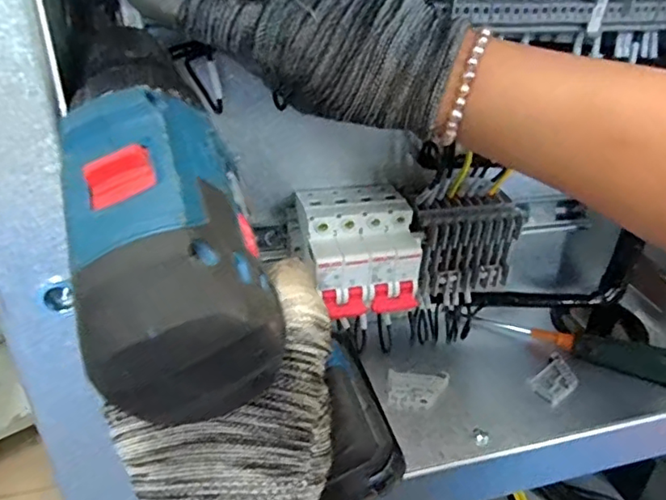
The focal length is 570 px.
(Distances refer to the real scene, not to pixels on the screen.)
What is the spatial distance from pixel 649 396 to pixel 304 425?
0.365m

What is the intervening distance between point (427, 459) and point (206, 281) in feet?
0.960

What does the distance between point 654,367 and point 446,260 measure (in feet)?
0.624

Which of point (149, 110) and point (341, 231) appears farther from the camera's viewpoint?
point (341, 231)

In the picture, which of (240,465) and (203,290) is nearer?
(203,290)

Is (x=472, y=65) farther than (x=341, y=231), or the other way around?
(x=341, y=231)

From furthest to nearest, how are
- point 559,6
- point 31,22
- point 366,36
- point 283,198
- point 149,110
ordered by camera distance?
point 283,198, point 559,6, point 366,36, point 31,22, point 149,110

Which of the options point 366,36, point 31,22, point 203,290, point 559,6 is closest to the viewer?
point 203,290

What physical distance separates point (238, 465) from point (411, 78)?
189 millimetres

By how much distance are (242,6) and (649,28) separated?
27.4 cm

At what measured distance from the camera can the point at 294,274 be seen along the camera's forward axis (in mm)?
201

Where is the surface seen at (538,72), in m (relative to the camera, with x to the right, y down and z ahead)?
(0.094, -0.081, 0.254)

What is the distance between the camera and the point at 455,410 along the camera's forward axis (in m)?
0.402

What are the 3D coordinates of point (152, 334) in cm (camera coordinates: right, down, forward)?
(-3.8, 1.8, 12.2)

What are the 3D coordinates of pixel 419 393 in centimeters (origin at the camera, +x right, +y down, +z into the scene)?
(6.3, 10.4, 40.9)

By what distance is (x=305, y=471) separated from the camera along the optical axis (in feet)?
0.568

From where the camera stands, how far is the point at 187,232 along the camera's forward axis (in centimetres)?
13.1

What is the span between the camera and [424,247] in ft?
1.303

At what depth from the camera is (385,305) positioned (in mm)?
381

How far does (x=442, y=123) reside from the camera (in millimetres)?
276

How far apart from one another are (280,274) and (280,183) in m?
0.208

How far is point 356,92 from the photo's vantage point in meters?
0.271

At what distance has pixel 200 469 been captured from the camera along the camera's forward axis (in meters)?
0.166
